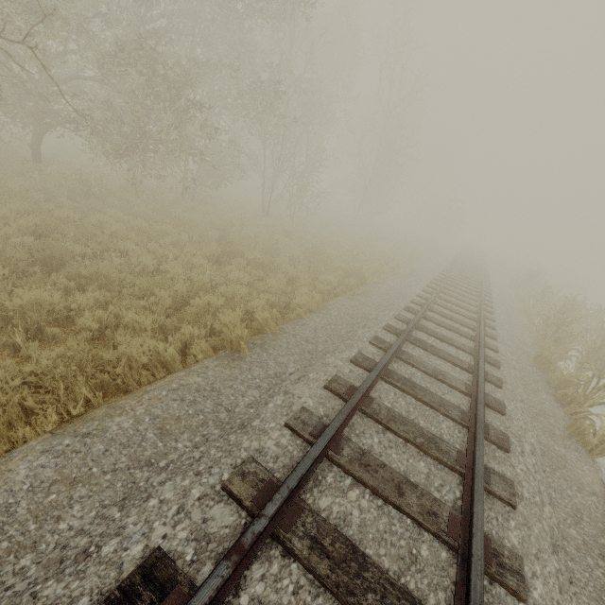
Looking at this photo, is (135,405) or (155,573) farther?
(135,405)

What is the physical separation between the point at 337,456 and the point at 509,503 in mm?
2005

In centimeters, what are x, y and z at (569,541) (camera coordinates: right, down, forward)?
(296, 264, 335)

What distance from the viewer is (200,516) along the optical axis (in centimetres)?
238

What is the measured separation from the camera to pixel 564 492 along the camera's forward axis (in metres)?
4.02

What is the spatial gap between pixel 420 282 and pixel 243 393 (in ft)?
33.8

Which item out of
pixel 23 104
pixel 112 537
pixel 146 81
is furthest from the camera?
pixel 23 104

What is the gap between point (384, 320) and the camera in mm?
7266

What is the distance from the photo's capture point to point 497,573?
2596 millimetres

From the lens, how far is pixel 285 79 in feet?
46.2

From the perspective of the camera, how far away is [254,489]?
2.64m

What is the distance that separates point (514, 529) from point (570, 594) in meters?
0.57

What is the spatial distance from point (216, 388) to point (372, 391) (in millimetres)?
2262

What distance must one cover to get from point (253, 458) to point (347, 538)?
1.04m

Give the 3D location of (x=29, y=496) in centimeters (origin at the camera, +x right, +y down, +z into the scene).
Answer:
(-208, 148, 231)

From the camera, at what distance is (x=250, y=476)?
8.97 ft

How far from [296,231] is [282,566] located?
583 inches

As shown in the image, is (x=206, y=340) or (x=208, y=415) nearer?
(x=208, y=415)

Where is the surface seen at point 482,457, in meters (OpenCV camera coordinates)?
(2.14, 1.84, 3.59)

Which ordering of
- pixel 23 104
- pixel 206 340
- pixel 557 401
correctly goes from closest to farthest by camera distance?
pixel 206 340, pixel 557 401, pixel 23 104

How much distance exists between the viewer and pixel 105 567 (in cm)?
196

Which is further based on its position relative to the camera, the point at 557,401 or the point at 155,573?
the point at 557,401

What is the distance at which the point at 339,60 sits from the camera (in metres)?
26.2
